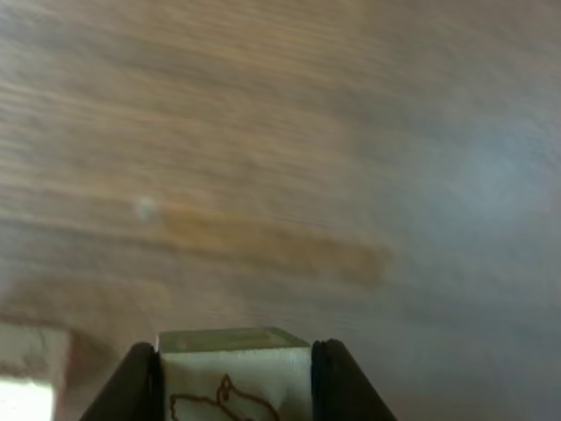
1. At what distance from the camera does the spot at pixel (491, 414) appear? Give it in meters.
~0.214 meters
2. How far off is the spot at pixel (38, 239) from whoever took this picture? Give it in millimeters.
~148 millimeters
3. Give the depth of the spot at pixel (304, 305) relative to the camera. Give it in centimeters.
~17.7 centimeters
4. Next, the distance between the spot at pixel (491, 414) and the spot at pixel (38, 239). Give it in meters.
~0.193 meters
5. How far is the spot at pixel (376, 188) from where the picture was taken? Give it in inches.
~6.6 inches
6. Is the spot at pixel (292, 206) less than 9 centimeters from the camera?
no
